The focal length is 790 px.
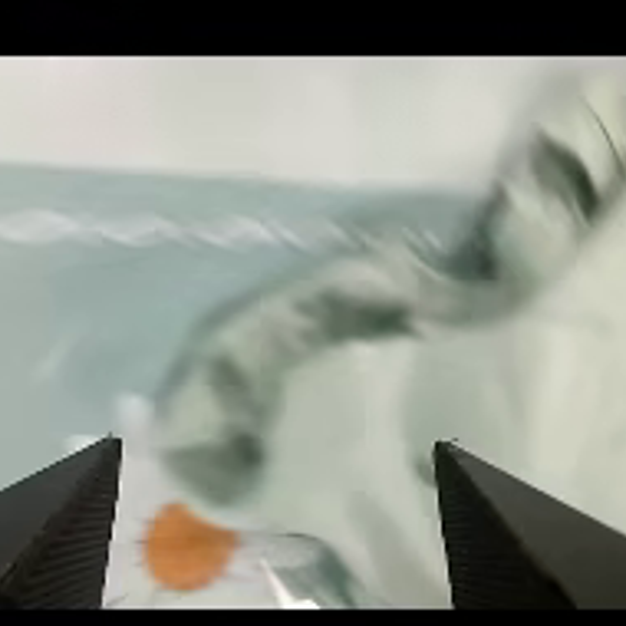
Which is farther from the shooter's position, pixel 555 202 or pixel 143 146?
pixel 555 202

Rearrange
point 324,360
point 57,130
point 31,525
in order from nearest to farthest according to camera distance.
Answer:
point 31,525 → point 57,130 → point 324,360

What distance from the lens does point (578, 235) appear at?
376 mm

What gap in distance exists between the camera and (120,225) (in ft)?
0.86

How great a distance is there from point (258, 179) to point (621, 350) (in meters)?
0.22

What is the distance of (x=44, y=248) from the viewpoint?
0.25m

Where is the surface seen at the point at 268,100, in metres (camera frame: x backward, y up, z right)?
(-0.283, 0.075, -0.016)

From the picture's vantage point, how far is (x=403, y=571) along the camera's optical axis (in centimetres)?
34.9

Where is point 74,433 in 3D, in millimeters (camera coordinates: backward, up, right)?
(-265, -41, -81)

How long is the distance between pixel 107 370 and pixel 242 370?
5.1 centimetres

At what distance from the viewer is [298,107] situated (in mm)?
290

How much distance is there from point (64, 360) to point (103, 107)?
8.3 cm

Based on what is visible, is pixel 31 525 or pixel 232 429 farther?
pixel 232 429

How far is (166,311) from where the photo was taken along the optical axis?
275 millimetres

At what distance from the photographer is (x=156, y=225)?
269 millimetres

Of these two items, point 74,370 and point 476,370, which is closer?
point 74,370

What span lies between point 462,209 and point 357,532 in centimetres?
14.4

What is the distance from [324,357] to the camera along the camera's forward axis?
0.31m

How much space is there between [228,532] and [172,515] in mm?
25

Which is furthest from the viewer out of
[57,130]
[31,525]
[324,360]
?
[324,360]

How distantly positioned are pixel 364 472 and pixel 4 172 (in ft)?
0.60

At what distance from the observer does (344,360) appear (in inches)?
12.49

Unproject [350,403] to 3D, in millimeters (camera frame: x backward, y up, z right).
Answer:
(-322, -37, 15)
